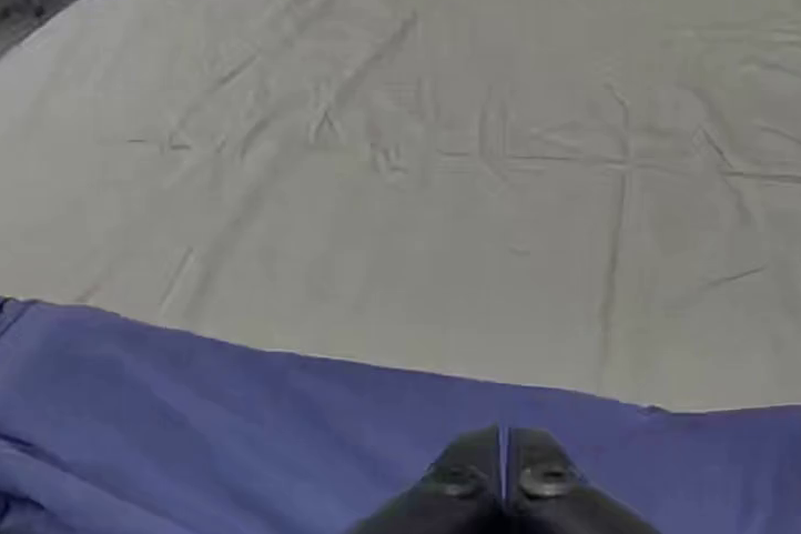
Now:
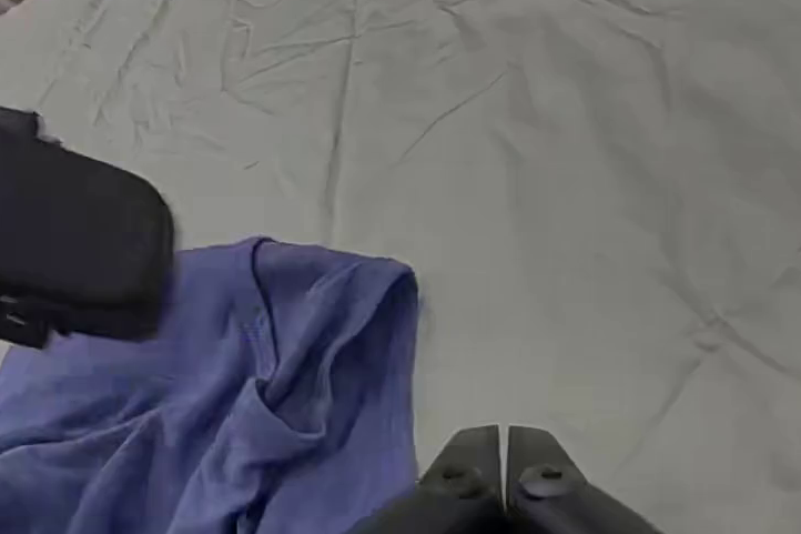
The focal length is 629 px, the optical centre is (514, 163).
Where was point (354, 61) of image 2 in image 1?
[623, 192]
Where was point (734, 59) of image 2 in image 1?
out of view
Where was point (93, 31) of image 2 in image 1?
[306, 19]
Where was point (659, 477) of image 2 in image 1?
out of view
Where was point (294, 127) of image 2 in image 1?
[560, 234]
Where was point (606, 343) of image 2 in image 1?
out of view
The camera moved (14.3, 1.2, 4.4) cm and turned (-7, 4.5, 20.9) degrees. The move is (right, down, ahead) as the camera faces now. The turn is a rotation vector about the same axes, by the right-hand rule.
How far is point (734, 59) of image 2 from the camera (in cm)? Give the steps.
In image 1: out of view, so can't triangulate
Depth by eye ~ 30.2 cm
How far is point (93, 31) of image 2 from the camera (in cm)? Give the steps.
In image 1: (306, 19)
Lens distortion: too large to triangulate
Depth by eye ~ 66.1 cm
